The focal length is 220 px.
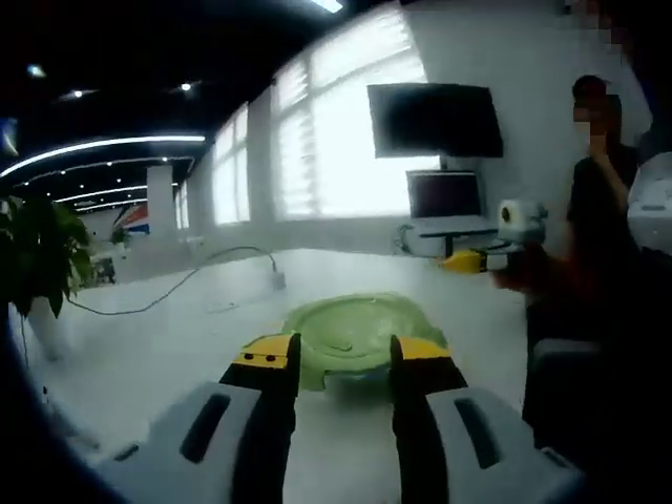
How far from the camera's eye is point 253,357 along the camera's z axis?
83mm

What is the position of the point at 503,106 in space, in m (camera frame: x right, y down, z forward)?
(0.858, -0.736, 0.788)

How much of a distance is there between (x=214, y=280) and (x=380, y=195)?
115.2cm

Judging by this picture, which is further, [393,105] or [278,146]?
[278,146]

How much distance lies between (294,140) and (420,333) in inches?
85.46

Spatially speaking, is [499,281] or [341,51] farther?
[341,51]

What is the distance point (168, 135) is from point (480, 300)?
4.564 m

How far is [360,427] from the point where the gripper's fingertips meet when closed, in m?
0.135

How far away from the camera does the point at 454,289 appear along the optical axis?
0.508 meters

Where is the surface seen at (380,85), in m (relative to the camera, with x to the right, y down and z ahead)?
(0.170, -0.731, 0.831)

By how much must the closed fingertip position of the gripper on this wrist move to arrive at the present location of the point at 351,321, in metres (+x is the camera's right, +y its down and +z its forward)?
(0.011, 0.044, 0.132)

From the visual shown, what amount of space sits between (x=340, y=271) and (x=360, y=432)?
631mm

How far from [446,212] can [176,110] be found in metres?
3.988

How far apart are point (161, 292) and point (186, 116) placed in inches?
146.47

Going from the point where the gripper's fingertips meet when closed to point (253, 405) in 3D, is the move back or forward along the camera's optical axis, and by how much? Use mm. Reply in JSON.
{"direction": "back", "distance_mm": 72}

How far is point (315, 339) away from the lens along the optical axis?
0.728 feet

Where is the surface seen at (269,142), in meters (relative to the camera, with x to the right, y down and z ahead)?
(-0.860, -1.165, 2.274)

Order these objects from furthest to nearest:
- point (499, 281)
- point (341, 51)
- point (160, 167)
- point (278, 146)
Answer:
1. point (160, 167)
2. point (278, 146)
3. point (341, 51)
4. point (499, 281)

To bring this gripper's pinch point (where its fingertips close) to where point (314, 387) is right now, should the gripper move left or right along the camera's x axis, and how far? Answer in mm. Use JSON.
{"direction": "left", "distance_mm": 24}

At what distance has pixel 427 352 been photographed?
0.090 metres

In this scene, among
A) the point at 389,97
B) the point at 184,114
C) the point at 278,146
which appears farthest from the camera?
the point at 184,114

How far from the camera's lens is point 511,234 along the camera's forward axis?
0.267 m

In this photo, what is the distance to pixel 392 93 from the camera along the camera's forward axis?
83.0 centimetres

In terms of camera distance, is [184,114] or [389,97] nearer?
[389,97]

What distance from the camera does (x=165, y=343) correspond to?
279 mm

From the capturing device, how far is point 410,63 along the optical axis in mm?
1124

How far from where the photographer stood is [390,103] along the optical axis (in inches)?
33.10
